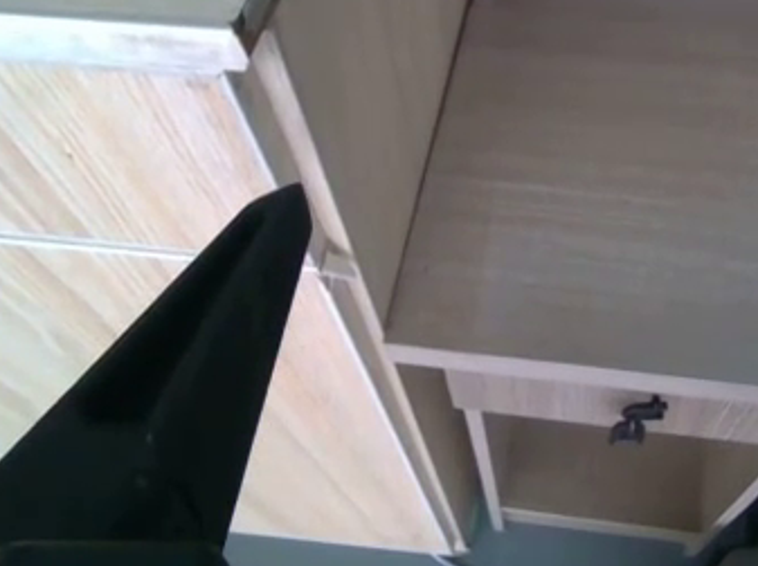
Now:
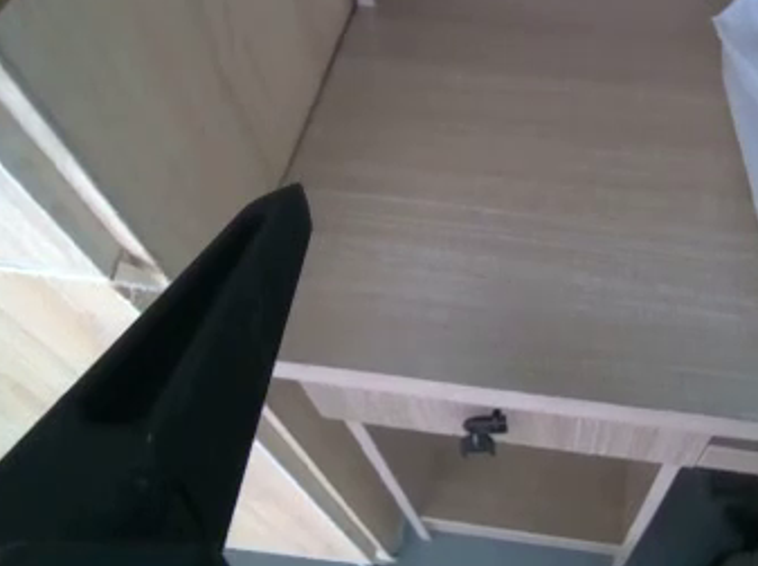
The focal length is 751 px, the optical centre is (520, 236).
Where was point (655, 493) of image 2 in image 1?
out of view
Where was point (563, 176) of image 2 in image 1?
[703, 164]
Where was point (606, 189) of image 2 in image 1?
[747, 177]
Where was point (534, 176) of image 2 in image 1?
[674, 164]
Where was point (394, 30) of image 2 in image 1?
[513, 20]
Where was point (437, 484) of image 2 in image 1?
[514, 475]
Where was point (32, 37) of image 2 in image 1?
[294, 24]
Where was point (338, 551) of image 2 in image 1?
[423, 541]
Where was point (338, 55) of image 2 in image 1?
[461, 45]
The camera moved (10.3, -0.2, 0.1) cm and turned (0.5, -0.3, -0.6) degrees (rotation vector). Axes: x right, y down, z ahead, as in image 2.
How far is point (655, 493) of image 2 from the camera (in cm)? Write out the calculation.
Same point in image 1: out of view, so can't triangulate
Depth by eye ≈ 69.1 cm
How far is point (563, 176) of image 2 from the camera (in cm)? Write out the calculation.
Same point in image 1: (703, 164)
Lens distortion: small
Corrected for the turn = (703, 164) rotated by (-0.5, 0.3, 0.6) degrees = (708, 172)
Disparity in x = 708 - 563 = 145 px
Pixels from centre = 708 - 520 = 188 px
Depth = (focal length * move right - pixels from centre * move ahead) / disparity = (751 * 10.3 - 188 * 0.1) / 145 = (7735.3 - 18.8) / 145 = 7716.5 / 145 = 53.2 cm
